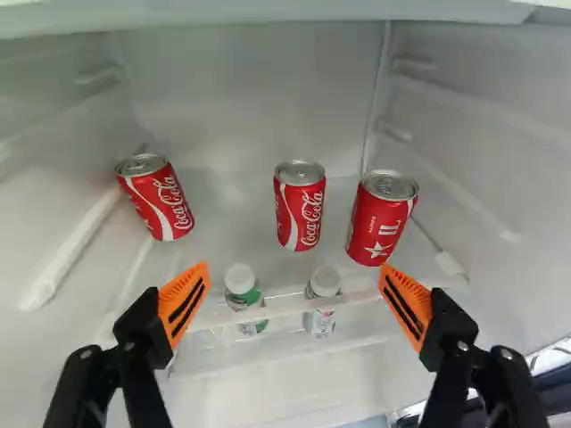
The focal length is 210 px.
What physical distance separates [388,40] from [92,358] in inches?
17.46

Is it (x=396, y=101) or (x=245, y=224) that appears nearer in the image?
(x=396, y=101)

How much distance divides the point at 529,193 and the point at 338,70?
0.281m

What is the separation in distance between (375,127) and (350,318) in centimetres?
34.6

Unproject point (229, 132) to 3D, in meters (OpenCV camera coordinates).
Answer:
(-0.106, -0.149, 0.350)

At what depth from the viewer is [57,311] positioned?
165mm

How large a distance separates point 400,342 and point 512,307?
26.7 centimetres

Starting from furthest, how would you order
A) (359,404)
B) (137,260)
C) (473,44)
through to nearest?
(359,404) > (137,260) > (473,44)

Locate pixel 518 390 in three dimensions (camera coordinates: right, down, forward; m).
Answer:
(0.092, 0.069, 0.082)

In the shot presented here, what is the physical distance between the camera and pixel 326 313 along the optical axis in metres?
0.311

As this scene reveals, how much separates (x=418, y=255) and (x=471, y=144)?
0.480 feet

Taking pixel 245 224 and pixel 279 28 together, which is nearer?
pixel 279 28

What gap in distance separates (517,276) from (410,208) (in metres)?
0.117

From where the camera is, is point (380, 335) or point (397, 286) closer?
point (397, 286)

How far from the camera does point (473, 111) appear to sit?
0.211 meters

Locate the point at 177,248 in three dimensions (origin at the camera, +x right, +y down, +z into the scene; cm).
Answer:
(-18.5, 4.1, 34.0)

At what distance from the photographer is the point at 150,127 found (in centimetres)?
32.6

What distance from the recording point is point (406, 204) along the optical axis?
19.8 centimetres

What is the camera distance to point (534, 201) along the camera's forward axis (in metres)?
0.172

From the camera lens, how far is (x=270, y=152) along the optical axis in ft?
1.257

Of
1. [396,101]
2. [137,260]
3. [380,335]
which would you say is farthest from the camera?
[380,335]

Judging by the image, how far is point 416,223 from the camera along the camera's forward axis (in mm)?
320

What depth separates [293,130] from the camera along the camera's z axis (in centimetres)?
36.6
